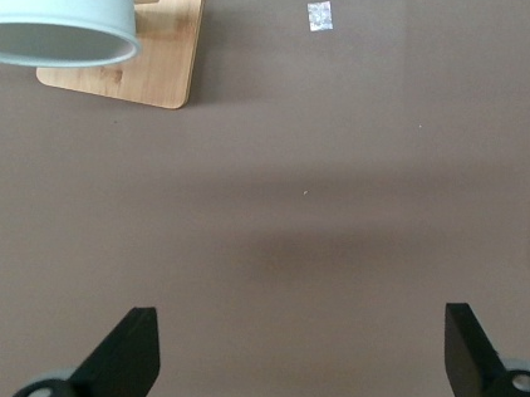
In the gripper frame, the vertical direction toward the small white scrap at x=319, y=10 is up.
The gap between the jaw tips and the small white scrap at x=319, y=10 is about 405 millimeters.
